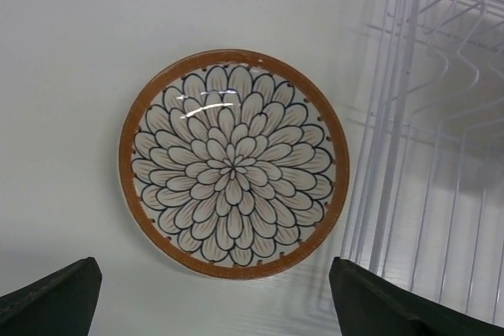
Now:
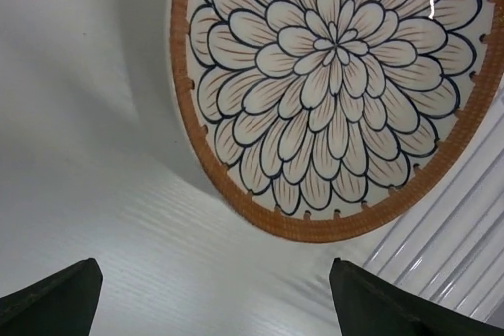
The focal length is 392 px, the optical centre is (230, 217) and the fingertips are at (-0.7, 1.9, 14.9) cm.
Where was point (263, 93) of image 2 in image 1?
[203, 209]
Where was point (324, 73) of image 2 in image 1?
[234, 183]
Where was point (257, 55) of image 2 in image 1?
[190, 193]
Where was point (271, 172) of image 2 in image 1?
[227, 247]
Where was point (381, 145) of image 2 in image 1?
[299, 203]
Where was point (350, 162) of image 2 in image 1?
[282, 221]
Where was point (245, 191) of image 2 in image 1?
[206, 262]
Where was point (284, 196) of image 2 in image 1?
[240, 257]
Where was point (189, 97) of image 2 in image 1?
[151, 226]
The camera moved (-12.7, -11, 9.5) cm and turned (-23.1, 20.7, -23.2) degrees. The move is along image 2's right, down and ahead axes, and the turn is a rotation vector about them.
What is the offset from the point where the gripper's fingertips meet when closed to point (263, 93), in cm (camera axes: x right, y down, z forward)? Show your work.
Same point in image 1: (203, 209)
Lens distortion: small
With the camera's turn undone = (203, 209) rotated by (23.1, -20.7, 23.2) degrees = (85, -12)
Parallax in x = 85 − 263 = -178 px
Pixels from centre = 85 − 230 = -145 px
Depth = (focal length × move right − pixels from centre × move ahead) ÷ parallax = (392 × (-12.7) − (-145) × 9.5) ÷ (-178) = (-4978.4 − (-1377.5)) ÷ (-178) = -3600.9 ÷ (-178) = 20.2 cm
Right of the camera = (x − centre x) × depth ÷ focal length = (263 − 230) × 20.2 ÷ 392 = 1.7 cm
Down from the camera = (y − centre y) × depth ÷ focal length = (93 − 217) × 20.2 ÷ 392 = -6.4 cm
Offset = (right, down, depth) − fingertips = (1.7, -6.4, 20.2) − (-0.7, 1.9, 14.9) = (2.4, -8.3, 5.3) cm
Would closing now pinch that exact spot? no
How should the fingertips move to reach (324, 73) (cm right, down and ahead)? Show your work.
Same point in image 1: (234, 183)
Lens distortion: small
With the camera's turn undone = (234, 183) rotated by (23.1, -20.7, 23.2) degrees = (132, -24)
Parallax in x = 132 − 324 = -192 px
Pixels from centre = 132 − 230 = -98 px
Depth = (focal length × move right − pixels from centre × move ahead) ÷ parallax = (392 × (-12.7) − (-98) × 9.5) ÷ (-192) = (-4978.4 − (-931)) ÷ (-192) = -4047.4 ÷ (-192) = 21.1 cm
Right of the camera = (x − centre x) × depth ÷ focal length = (324 − 230) × 21.1 ÷ 392 = 5.1 cm
Down from the camera = (y − centre y) × depth ÷ focal length = (73 − 217) × 21.1 ÷ 392 = -7.8 cm
Offset = (right, down, depth) − fingertips = (5.1, -7.8, 21.1) − (-0.7, 1.9, 14.9) = (5.8, -9.7, 6.2) cm
Would closing now pinch that exact spot? no
